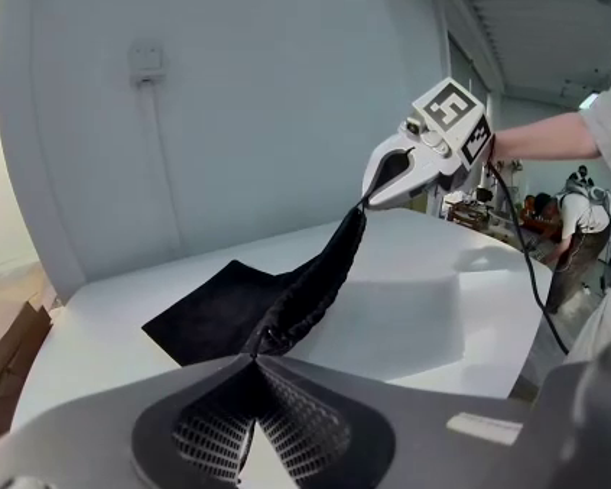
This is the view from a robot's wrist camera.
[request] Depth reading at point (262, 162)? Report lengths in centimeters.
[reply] Point (262, 162) has a depth from the camera of 63.9 centimetres.
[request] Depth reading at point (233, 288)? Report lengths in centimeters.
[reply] Point (233, 288) has a depth from the camera of 40.2 centimetres.
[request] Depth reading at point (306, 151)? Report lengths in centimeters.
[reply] Point (306, 151) has a depth from the camera of 72.1 centimetres.
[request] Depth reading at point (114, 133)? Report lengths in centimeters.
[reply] Point (114, 133) has a depth from the camera of 35.6 centimetres.
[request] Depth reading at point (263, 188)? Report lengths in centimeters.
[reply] Point (263, 188) has a depth from the camera of 66.0 centimetres.
